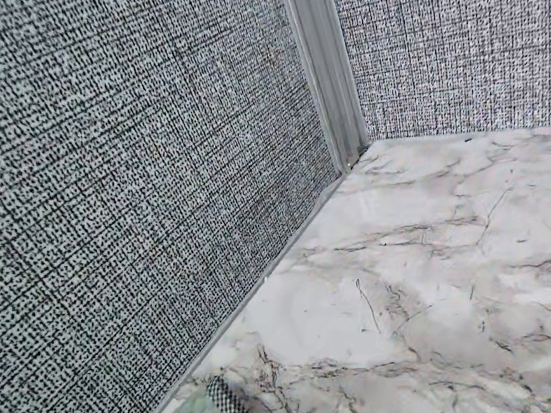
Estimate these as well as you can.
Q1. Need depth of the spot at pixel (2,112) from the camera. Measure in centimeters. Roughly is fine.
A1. 31 cm

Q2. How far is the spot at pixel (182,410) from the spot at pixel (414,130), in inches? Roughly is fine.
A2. 16 in

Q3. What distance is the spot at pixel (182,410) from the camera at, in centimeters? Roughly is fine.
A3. 25 cm

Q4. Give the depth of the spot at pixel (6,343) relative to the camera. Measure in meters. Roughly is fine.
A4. 0.31 m

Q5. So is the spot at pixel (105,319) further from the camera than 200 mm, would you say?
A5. yes

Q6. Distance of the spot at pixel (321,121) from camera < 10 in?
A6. no

